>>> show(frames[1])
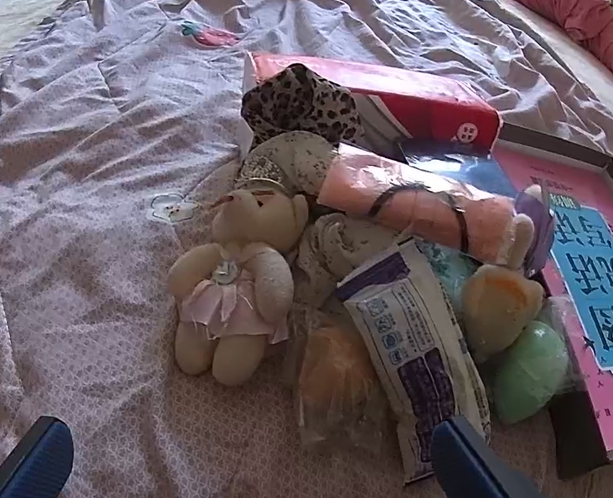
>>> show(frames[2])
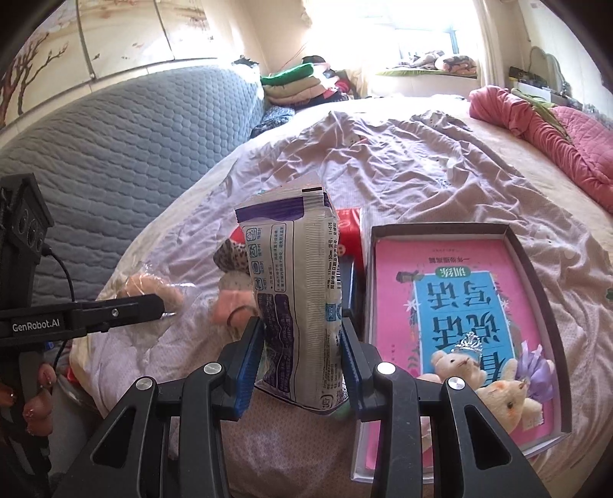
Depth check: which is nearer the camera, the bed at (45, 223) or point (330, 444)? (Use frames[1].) point (330, 444)
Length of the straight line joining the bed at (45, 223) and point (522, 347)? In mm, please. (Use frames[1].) 291
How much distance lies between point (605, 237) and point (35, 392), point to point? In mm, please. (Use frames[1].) 463
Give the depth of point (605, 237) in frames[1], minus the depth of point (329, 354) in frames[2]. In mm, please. 247
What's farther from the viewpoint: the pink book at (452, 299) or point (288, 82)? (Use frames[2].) point (288, 82)
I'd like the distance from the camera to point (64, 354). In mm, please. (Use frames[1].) 192
